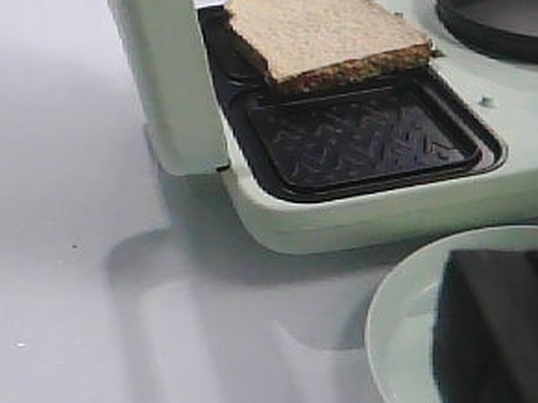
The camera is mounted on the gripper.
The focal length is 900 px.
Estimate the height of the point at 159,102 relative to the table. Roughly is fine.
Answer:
13 centimetres
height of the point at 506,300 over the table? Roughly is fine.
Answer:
26 centimetres
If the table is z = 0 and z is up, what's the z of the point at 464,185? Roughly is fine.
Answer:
6 centimetres
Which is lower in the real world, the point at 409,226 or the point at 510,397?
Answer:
The point at 409,226
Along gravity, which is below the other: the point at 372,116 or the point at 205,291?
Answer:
The point at 205,291
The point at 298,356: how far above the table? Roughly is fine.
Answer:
0 centimetres
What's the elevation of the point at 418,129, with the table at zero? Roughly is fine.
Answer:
5 centimetres
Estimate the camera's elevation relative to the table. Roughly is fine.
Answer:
33 centimetres
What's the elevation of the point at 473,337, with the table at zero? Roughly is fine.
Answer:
26 centimetres
